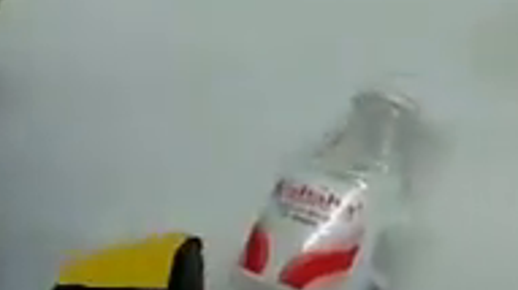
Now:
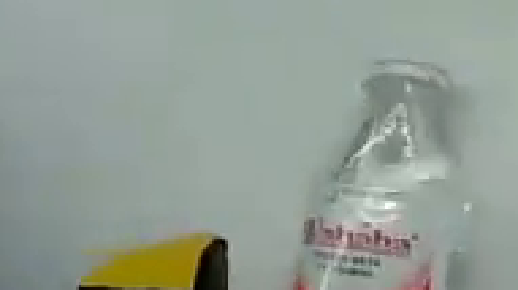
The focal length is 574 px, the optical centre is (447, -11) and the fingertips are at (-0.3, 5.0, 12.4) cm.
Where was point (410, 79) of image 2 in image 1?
[394, 105]
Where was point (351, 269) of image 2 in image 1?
[308, 220]
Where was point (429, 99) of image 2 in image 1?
[403, 125]
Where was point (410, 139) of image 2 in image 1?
[383, 144]
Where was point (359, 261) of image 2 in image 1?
[316, 215]
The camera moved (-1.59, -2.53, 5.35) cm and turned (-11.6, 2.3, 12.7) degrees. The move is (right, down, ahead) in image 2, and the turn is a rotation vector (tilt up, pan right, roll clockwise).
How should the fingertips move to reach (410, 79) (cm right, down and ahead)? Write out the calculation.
Match in image 1: (394, 105)
Lens distortion: small
With the camera's turn undone = (394, 105) rotated by (11.6, -2.3, -12.7) degrees = (386, -1)
Parallax in y = -1 - 79 = -80 px
Pixels from centre = -1 - (-11) = 10 px
Depth = (focal length · move down - pixels from centre · move ahead) / parallax = (574 · (-2.53) - 10 · 5.35) / (-80) = (-1452.22 - 53.5) / (-80) = -1505.72 / (-80) = 18.8 cm
Right of the camera = (x - centre x) · depth / focal length = (410 - 447) · 18.8 / 574 = -1.2 cm
Down from the camera = (y - centre y) · depth / focal length = (79 - (-11)) · 18.8 / 574 = 2.9 cm
Offset = (right, down, depth) - fingertips = (-1.2, 2.9, 18.8) - (-0.3, 5.0, 12.4) = (-0.9, -2.1, 6.4) cm
Would closing now pinch that exact spot? no
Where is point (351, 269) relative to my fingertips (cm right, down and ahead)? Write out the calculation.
Match in image 1: (308, 220)
Lens distortion: noticeable, but triangulation still works here
With the camera's turn undone = (308, 220) rotated by (11.6, -2.3, -12.7) degrees = (332, 121)
Parallax in y = 121 - 269 = -148 px
Pixels from centre = 121 - (-11) = 132 px
Depth = (focal length · move down - pixels from centre · move ahead) / parallax = (574 · (-2.53) - 132 · 5.35) / (-148) = (-1452.22 - 706.2) / (-148) = -2158.42 / (-148) = 14.6 cm
Right of the camera ≈ -2.7 cm
Down from the camera ≈ 7.9 cm
Offset = (right, down, depth) - fingertips = (-2.7, 7.9, 14.6) - (-0.3, 5.0, 12.4) = (-2.4, 2.9, 2.2) cm
Would closing now pinch that exact spot? no
